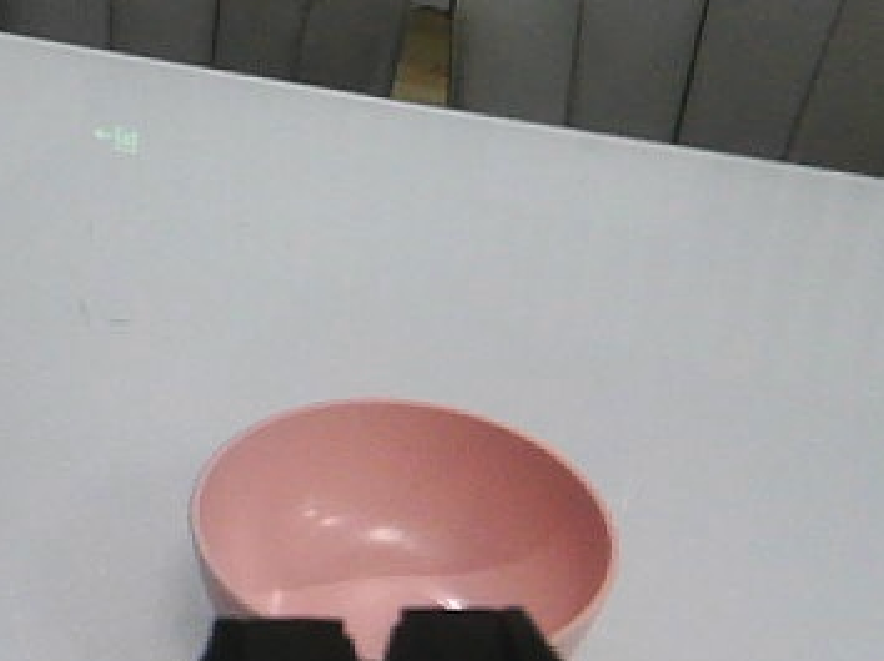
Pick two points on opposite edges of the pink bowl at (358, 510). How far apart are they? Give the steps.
Physical size ~ 13.1 cm
Opposite edges: (201, 559), (602, 507)
Size in the image = sqrt((602 - 201)**2 + (559 - 507)**2) = 404 px
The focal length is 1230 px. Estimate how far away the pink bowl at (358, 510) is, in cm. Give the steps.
Distance = focal length * physical size / size in the image = 1230 * 13.1 / 404 = 39.9 cm
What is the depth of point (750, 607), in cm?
45.0
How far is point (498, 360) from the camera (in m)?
0.59
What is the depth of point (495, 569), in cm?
42.7
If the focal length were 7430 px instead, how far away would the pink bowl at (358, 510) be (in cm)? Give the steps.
Distance = focal length * physical size / size in the image = 7430 * 13.1 / 404 = 240.9 cm
